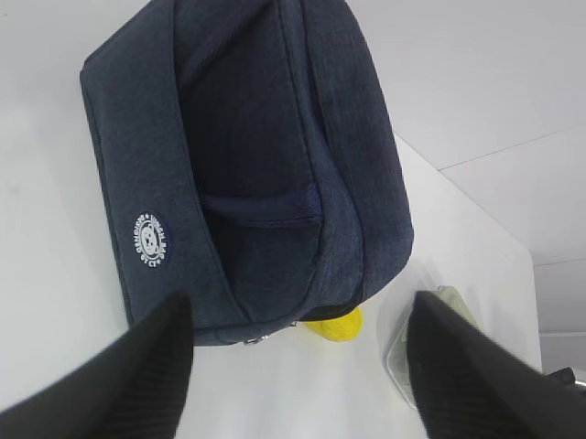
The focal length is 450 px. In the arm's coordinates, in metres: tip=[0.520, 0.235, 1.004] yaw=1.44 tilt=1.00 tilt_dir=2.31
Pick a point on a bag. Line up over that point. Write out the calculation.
Bag: pixel (257, 155)
Where the gripper would land: (23, 343)
Error right in the image ≈ 0.047 m
Error up in the image ≈ 0.091 m
Image right, in the arm's axes = (cos(yaw), sin(yaw)) = (cos(1.44), sin(1.44)) = (0.130, 0.991)
Image up, in the arm's axes = (-sin(yaw), cos(yaw)) = (-0.991, 0.130)
Move = error right * image right + error up * image up = 0.047 * (0.130, 0.991) + 0.091 * (-0.991, 0.130) = (-0.084, 0.058) m
New position = tip + move = (0.520, 0.235) + (-0.084, 0.058) = (0.436, 0.293) m
Length of the move = sqrt((-0.084)^2 + 0.058^2) = 0.102 m
Lined up to begin with (within 0.02 m)? 0.102 >= 0.02, so no
